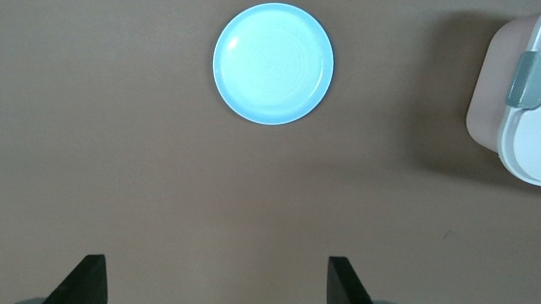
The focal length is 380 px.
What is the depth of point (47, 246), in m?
0.687
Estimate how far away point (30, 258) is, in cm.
69.5
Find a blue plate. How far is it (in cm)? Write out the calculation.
Location: (272, 54)
Endpoints: (273, 3), (273, 124)
Size in the image = 124 − 3 = 121 px
True size ≈ 18.5 cm
Distance from the camera = focal length × true size / size in the image = 380 × 18.5 / 121 = 58.1 cm
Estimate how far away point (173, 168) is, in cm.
64.3
